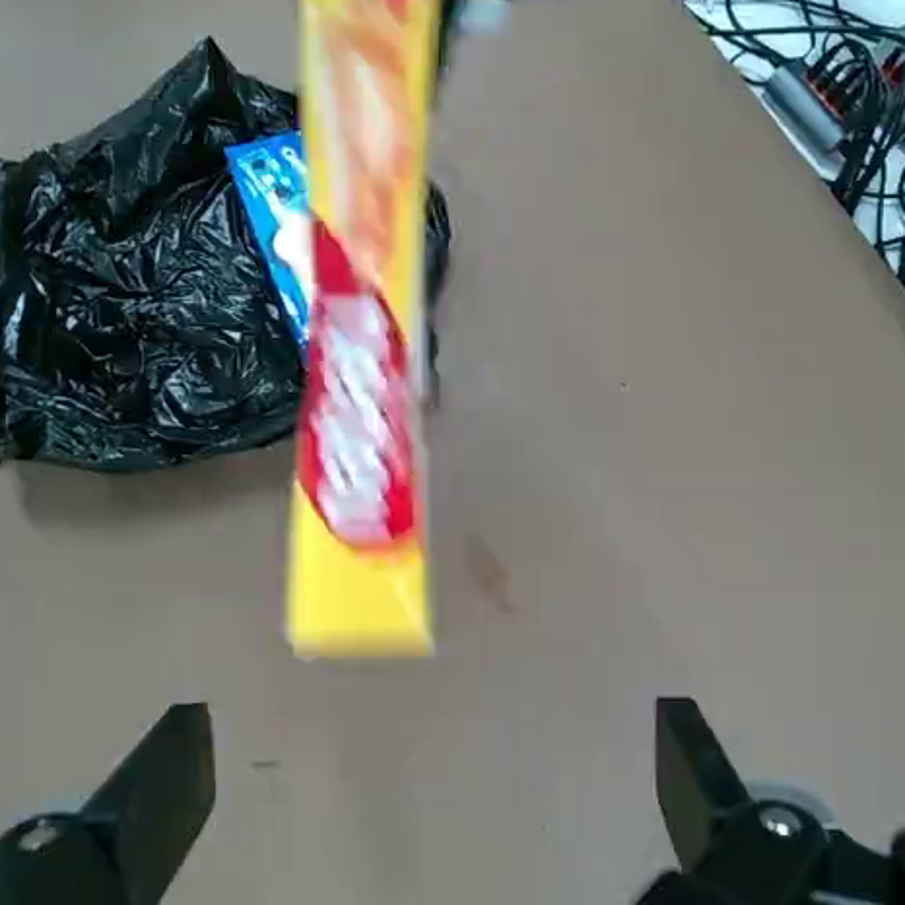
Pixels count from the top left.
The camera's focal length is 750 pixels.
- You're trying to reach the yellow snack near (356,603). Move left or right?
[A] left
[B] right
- [A] left
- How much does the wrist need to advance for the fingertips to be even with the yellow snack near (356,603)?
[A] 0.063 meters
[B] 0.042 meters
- [B] 0.042 meters
